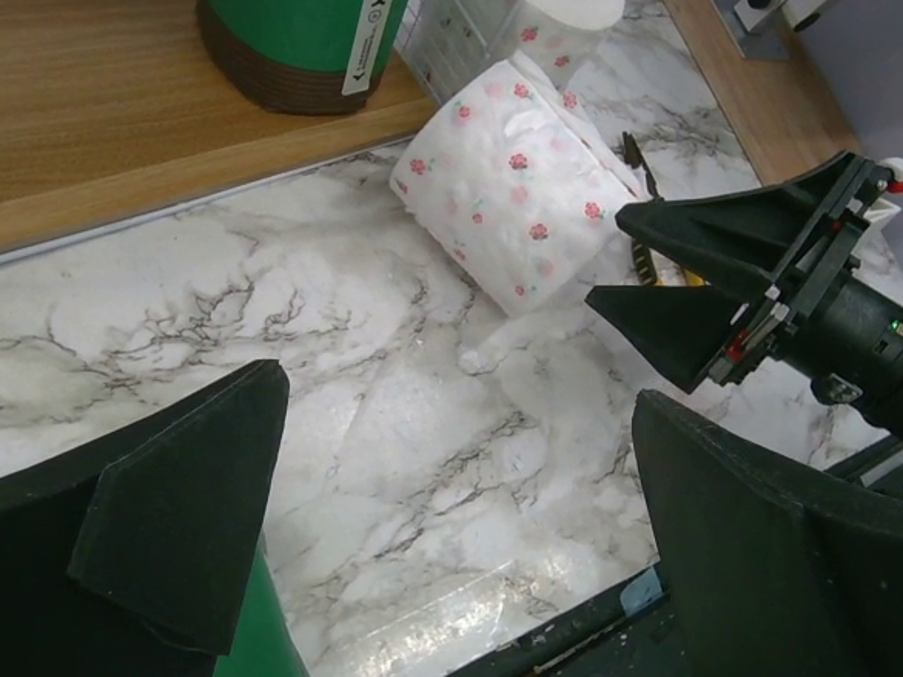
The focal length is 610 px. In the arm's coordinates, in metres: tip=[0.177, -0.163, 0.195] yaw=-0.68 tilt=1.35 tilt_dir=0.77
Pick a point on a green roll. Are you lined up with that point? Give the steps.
Green roll: at (296, 25)
Going straight down, the gripper lands at: (297, 510)
Offset right in the image ≈ -0.045 m
Offset up in the image ≈ 0.230 m
Image right, in the arm's axes = (cos(yaw), sin(yaw)) = (cos(-0.68), sin(-0.68)) = (0.778, -0.629)
Image up, in the arm's axes = (-sin(yaw), cos(yaw)) = (0.629, 0.778)
Move = offset right × image right + offset up × image up = -0.045 × (0.778, -0.629) + 0.230 × (0.629, 0.778) = (0.110, 0.207) m
Target = tip + move = (0.177, -0.163) + (0.110, 0.207) = (0.287, 0.044) m
Length of the move = √(0.110² + 0.207²) = 0.234 m
Lined up (within 0.02 m)? 0.234 ≥ 0.02, so no
